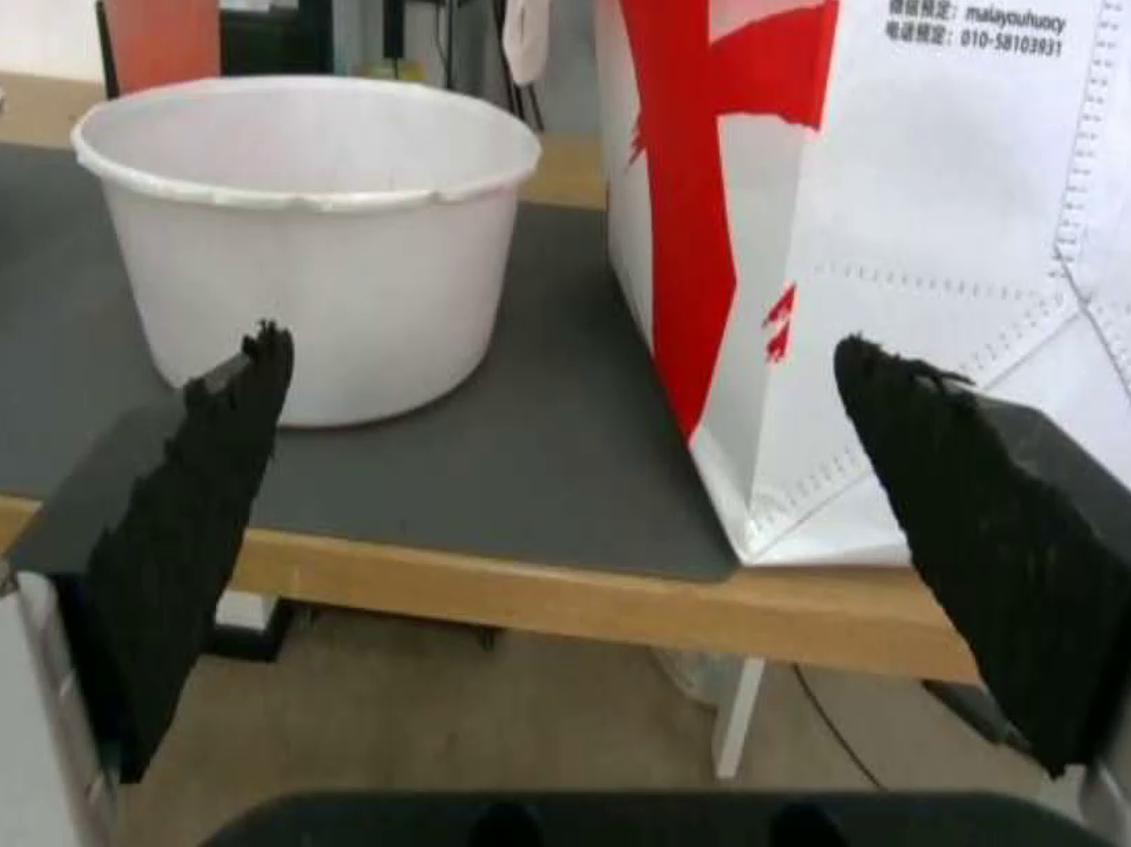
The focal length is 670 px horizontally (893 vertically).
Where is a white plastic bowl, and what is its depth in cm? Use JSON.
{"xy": [306, 239], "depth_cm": 27.2}
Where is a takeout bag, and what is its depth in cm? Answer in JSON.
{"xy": [899, 162], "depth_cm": 21.5}
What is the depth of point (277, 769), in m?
1.077
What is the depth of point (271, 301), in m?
0.282
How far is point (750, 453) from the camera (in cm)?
25.5
